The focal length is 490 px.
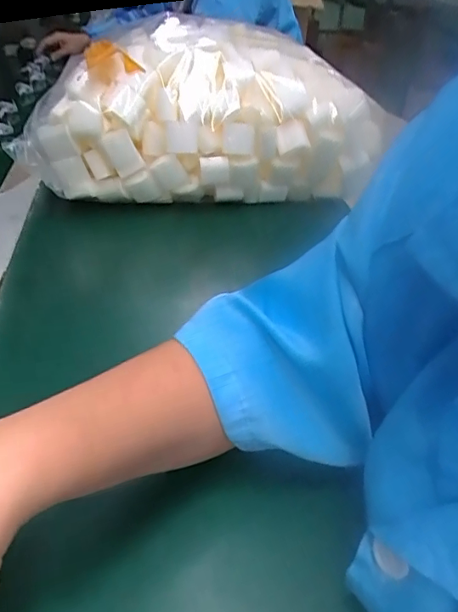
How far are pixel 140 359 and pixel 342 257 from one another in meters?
0.13

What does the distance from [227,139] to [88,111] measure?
0.15 metres

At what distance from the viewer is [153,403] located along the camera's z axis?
0.24 metres

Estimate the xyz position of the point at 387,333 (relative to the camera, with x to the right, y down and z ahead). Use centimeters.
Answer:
(8.1, 1.4, 25.1)

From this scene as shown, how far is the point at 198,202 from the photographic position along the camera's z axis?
624mm

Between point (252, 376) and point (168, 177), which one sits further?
point (168, 177)

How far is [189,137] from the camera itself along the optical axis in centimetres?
58.4

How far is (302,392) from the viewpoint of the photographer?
0.28 metres

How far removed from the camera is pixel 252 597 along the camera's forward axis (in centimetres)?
32.2

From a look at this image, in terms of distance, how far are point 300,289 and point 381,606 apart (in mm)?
164

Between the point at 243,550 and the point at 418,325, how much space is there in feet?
0.65

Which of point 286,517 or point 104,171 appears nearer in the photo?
point 286,517

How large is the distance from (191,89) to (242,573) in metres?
0.47

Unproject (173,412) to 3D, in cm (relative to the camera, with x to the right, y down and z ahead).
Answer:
(-2.8, 5.5, 25.4)

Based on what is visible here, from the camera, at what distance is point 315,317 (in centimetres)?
27.5

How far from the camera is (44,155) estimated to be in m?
0.55

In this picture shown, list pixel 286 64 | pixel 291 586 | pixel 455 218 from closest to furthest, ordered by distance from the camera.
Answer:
pixel 455 218 → pixel 291 586 → pixel 286 64

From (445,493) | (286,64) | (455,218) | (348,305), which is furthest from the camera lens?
(286,64)

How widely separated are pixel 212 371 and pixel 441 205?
0.14m

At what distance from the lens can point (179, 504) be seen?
318 mm

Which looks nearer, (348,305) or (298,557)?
(348,305)

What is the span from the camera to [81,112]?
502mm

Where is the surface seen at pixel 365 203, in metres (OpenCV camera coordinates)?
(0.074, -0.055, 0.265)
